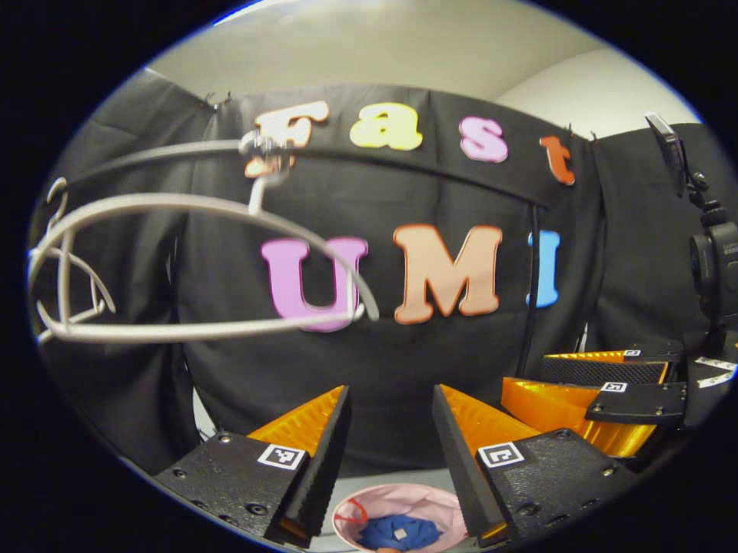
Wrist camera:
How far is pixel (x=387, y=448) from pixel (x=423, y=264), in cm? Approximately 75.0 centimeters
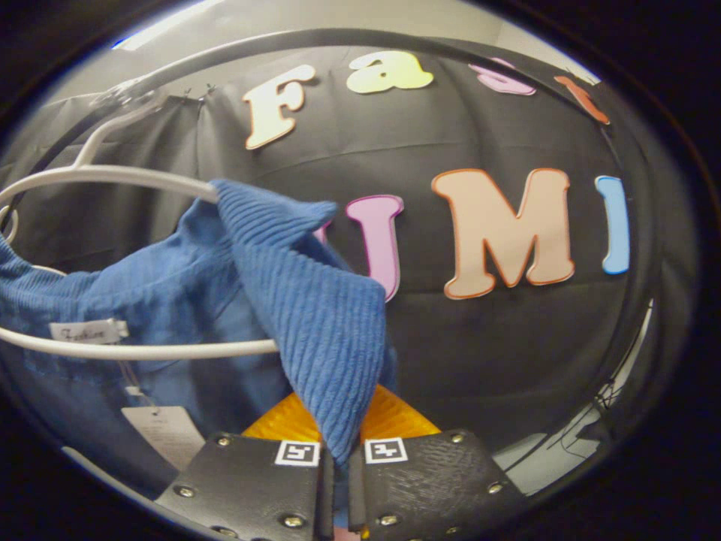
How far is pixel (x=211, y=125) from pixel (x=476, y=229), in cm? Approximately 102.6 centimeters
